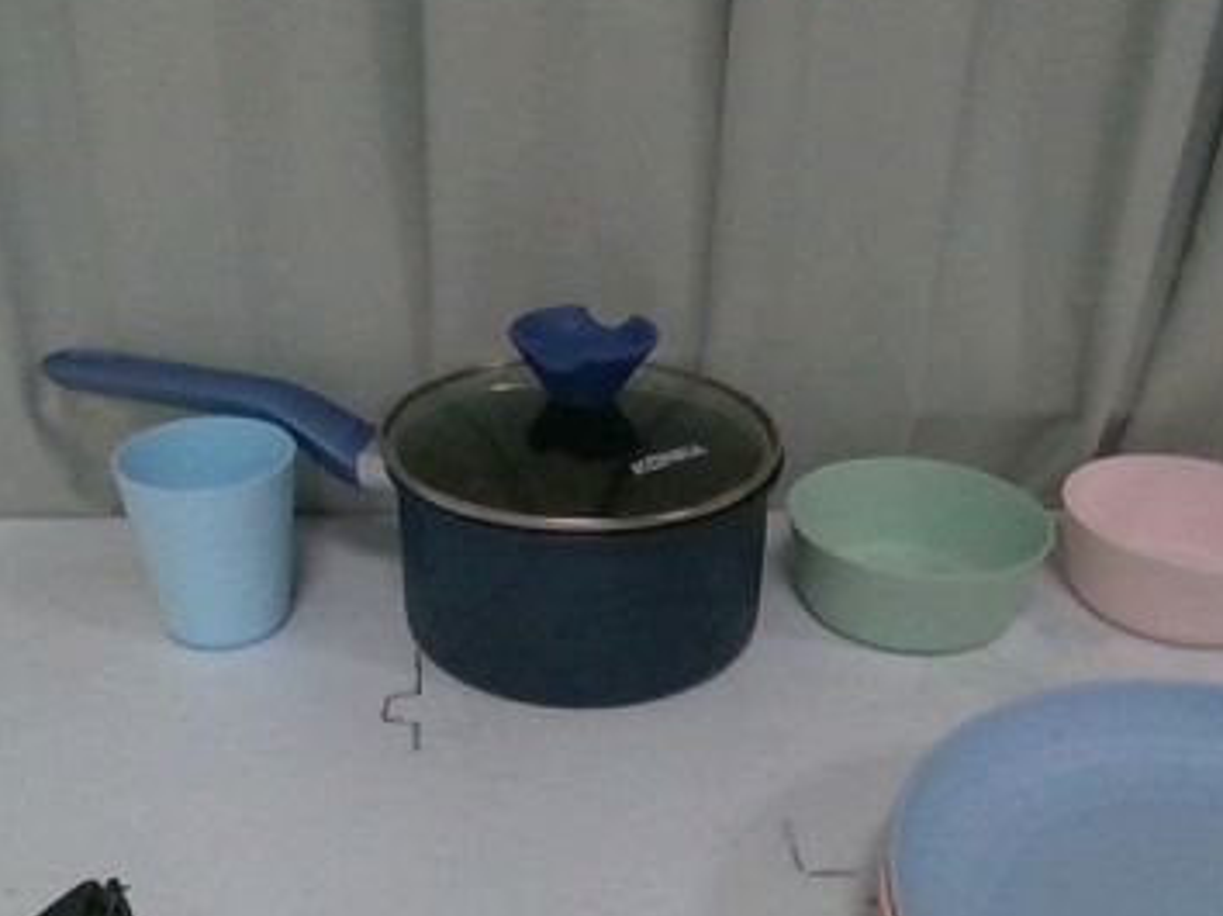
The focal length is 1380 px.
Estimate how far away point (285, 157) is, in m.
0.588
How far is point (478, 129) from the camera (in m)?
0.578
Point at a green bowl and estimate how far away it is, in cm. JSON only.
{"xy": [896, 530], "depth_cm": 67.1}
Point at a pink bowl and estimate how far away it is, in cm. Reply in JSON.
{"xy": [1186, 523], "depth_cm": 67.4}
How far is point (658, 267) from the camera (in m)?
0.623
